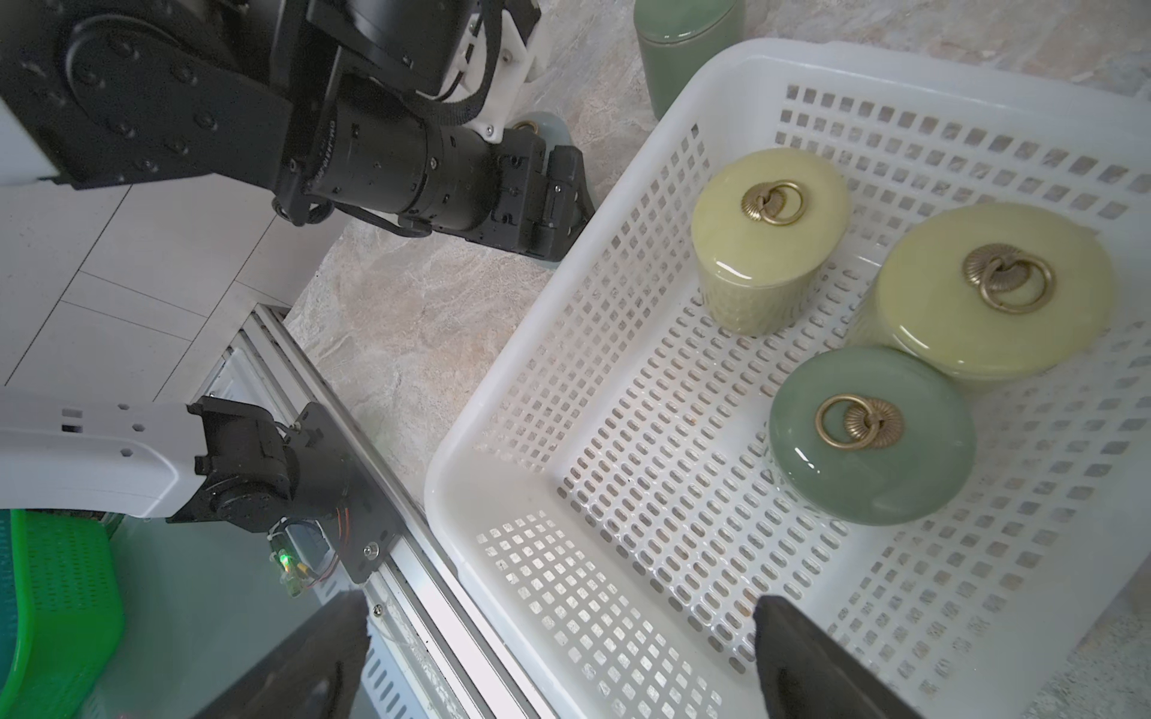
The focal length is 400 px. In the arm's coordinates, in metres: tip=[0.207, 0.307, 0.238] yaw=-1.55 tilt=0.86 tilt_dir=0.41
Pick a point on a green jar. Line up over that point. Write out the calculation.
Green jar: pixel (869, 428)
Going straight down, the gripper lands at: (685, 547)
Error right in the image ≈ 0.098 m
Error up in the image ≈ 0.057 m
Image right, in the arm's axes = (cos(yaw), sin(yaw)) = (cos(-1.55), sin(-1.55)) = (0.021, -1.000)
Image up, in the arm's axes = (-sin(yaw), cos(yaw)) = (1.000, 0.021)
Move = error right · image right + error up · image up = 0.098 · (0.021, -1.000) + 0.057 · (1.000, 0.021) = (0.059, -0.097) m
Goal = tip + move = (0.207, 0.307) + (0.059, -0.097) = (0.266, 0.210) m
Length of the move = √(0.059² + (-0.097)²) = 0.114 m
Lined up before the move (within 0.02 m)? 0.114 ≥ 0.02, so no
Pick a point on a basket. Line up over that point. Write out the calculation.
Basket: pixel (617, 517)
Going straight down, the gripper lands at: (685, 547)
Error right in the image ≈ -0.051 m
Error up in the image ≈ 0.019 m
Image right, in the arm's axes = (cos(yaw), sin(yaw)) = (cos(-1.55), sin(-1.55)) = (0.021, -1.000)
Image up, in the arm's axes = (-sin(yaw), cos(yaw)) = (1.000, 0.021)
Move = error right · image right + error up · image up = -0.051 · (0.021, -1.000) + 0.019 · (1.000, 0.021) = (0.018, 0.051) m
Goal = tip + move = (0.207, 0.307) + (0.018, 0.051) = (0.225, 0.358) m
Length of the move = √(0.018² + 0.051²) = 0.054 m
Lined up before the move (within 0.02 m)? 0.054 ≥ 0.02, so no
